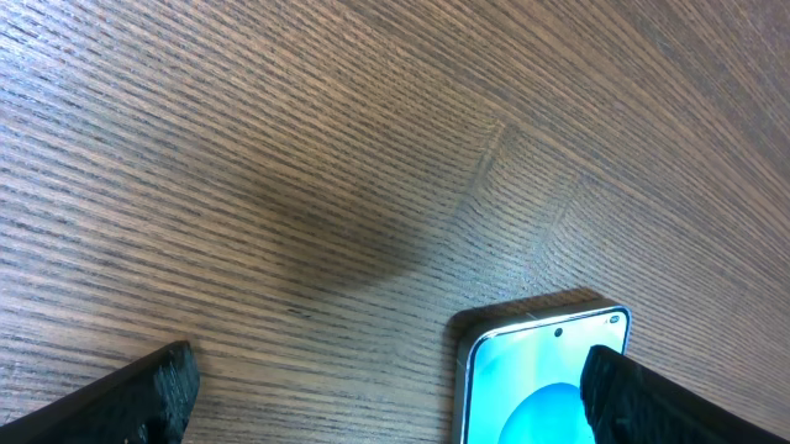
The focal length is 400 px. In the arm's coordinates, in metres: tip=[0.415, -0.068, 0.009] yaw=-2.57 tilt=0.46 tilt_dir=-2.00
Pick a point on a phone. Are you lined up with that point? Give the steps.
Phone: pixel (522, 353)
Spot straight below the gripper: (362, 324)
Gap right in the picture ≈ 0.053 m
Gap up in the picture ≈ -0.016 m
Picture right, in the arm's axes = (cos(yaw), sin(yaw)) = (cos(-2.57), sin(-2.57)) = (-0.841, -0.541)
Picture up, in the arm's axes = (-sin(yaw), cos(yaw)) = (0.541, -0.841)
Move = gap right * picture right + gap up * picture up = 0.053 * (-0.841, -0.541) + (-0.016) * (0.541, -0.841) = (-0.053, -0.015) m
Target = tip + move = (0.415, -0.068) + (-0.053, -0.015) = (0.362, -0.083) m
Length of the move = sqrt((-0.053)^2 + (-0.015)^2) = 0.055 m
Lined up (within 0.02 m)? 0.055 >= 0.02, so no
